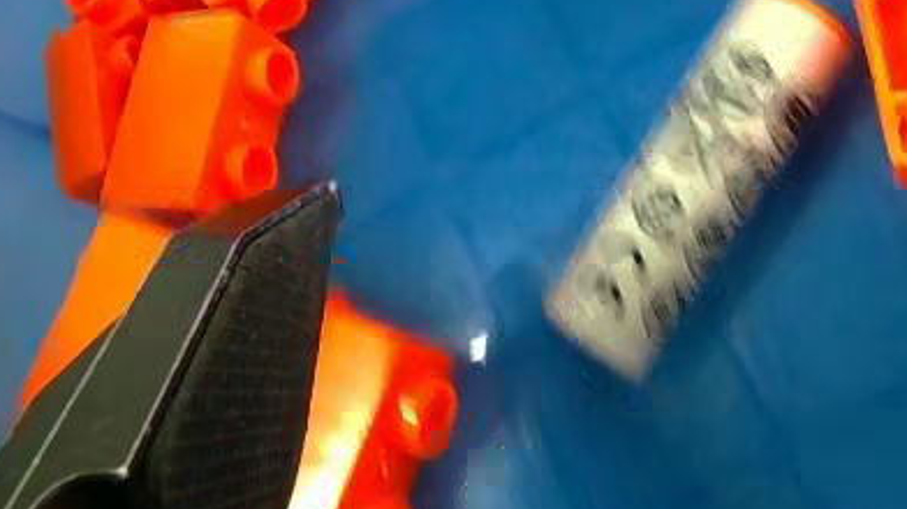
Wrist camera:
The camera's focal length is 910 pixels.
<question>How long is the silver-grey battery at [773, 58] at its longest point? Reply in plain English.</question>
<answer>My estimate is 5.0 centimeters.</answer>
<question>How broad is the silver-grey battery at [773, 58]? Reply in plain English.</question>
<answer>I'd put it at 1.5 centimeters.</answer>
